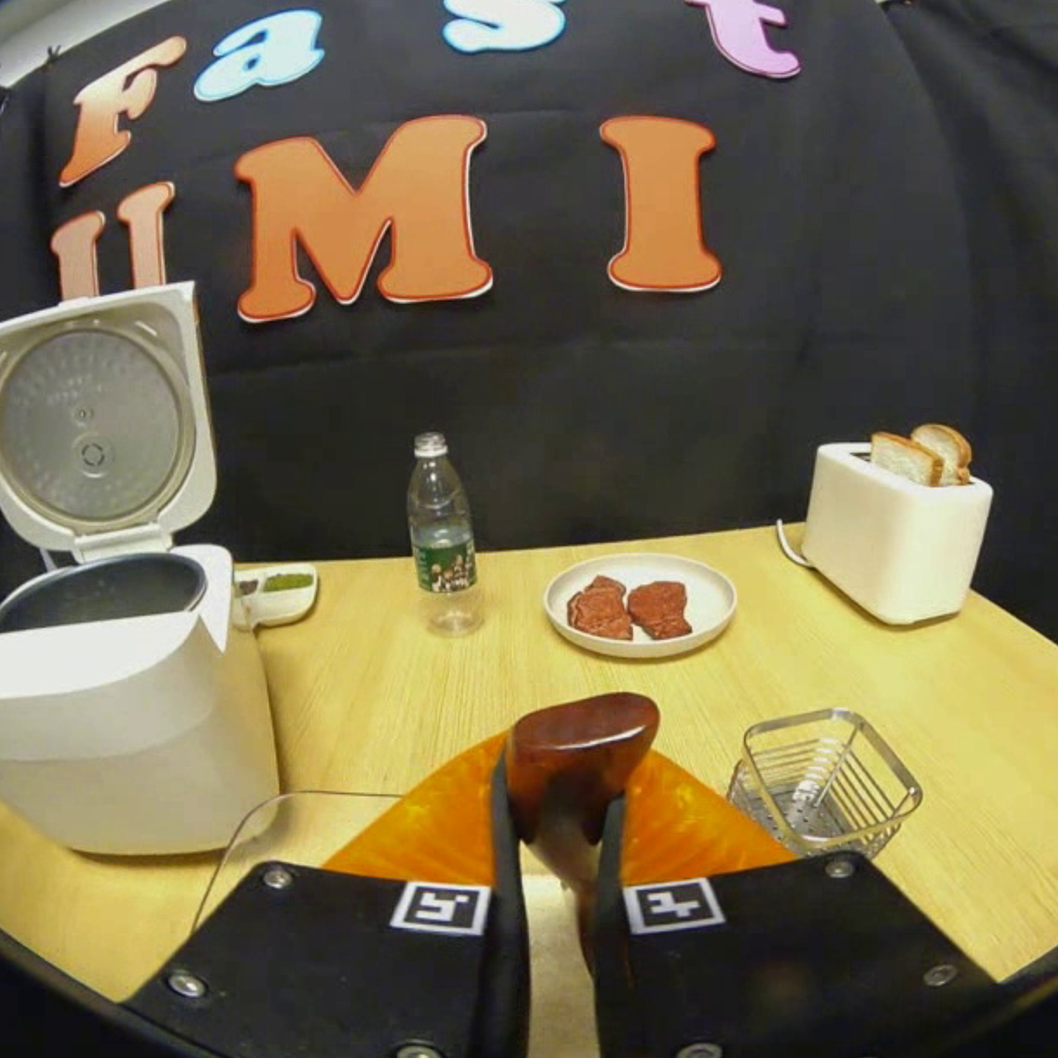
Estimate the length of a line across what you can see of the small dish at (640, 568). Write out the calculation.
True span: about 19.1 cm
Edge pixels: (545, 606), (734, 606)
Span in pixels = 734 - 545 = 189 px
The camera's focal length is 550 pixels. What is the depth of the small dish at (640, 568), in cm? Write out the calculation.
Distance from the camera = focal length * true span / span in pixels = 550 * 19.1 / 189 = 55.6 cm
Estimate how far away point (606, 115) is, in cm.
58.4
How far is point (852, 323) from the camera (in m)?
0.690
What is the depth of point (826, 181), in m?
0.623
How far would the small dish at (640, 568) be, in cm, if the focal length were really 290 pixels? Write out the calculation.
Distance from the camera = focal length * true span / span in pixels = 290 * 19.1 / 189 = 29.3 cm
